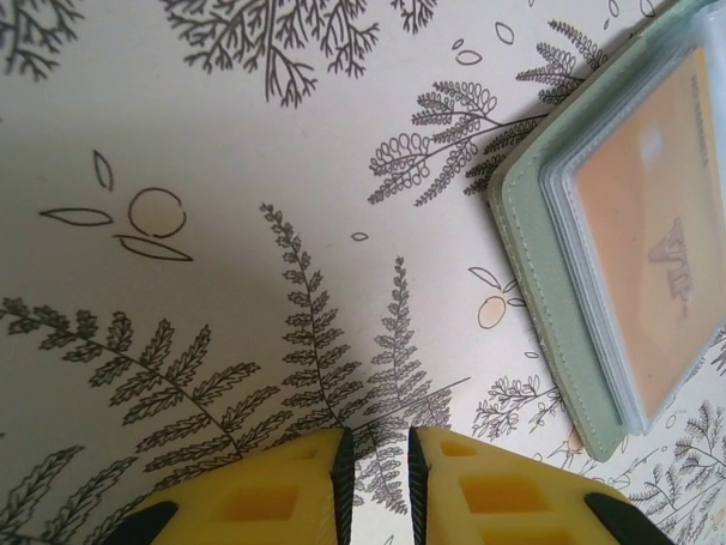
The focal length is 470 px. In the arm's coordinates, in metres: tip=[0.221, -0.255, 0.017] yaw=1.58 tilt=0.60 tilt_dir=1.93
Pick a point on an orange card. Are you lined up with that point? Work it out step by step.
Orange card: at (661, 217)
Going straight down, the gripper lands at: (369, 436)
Offset right in the picture ≈ 0.075 m
Offset up in the picture ≈ 0.041 m
Picture right, in the arm's axes = (cos(yaw), sin(yaw)) = (cos(1.58), sin(1.58)) = (-0.009, 1.000)
Picture up, in the arm's axes = (-sin(yaw), cos(yaw)) = (-1.000, -0.009)
Move = offset right · picture right + offset up · picture up = 0.075 · (-0.009, 1.000) + 0.041 · (-1.000, -0.009) = (-0.042, 0.075) m
Goal = tip + move = (0.221, -0.255) + (-0.042, 0.075) = (0.179, -0.180) m
Length of the move = √((-0.042)² + 0.075²) = 0.086 m
Lined up (within 0.02 m)? 0.086 ≥ 0.02, so no
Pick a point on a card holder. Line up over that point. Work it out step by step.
Card holder: at (538, 244)
Going straight down, the gripper lands at: (369, 436)
Offset right in the picture ≈ 0.033 m
Offset up in the picture ≈ 0.039 m
Picture right, in the arm's axes = (cos(yaw), sin(yaw)) = (cos(1.58), sin(1.58)) = (-0.009, 1.000)
Picture up, in the arm's axes = (-sin(yaw), cos(yaw)) = (-1.000, -0.009)
Move = offset right · picture right + offset up · picture up = 0.033 · (-0.009, 1.000) + 0.039 · (-1.000, -0.009) = (-0.039, 0.033) m
Goal = tip + move = (0.221, -0.255) + (-0.039, 0.033) = (0.182, -0.222) m
Length of the move = √((-0.039)² + 0.033²) = 0.051 m
Lined up already (within 0.02 m)? 0.051 ≥ 0.02, so no
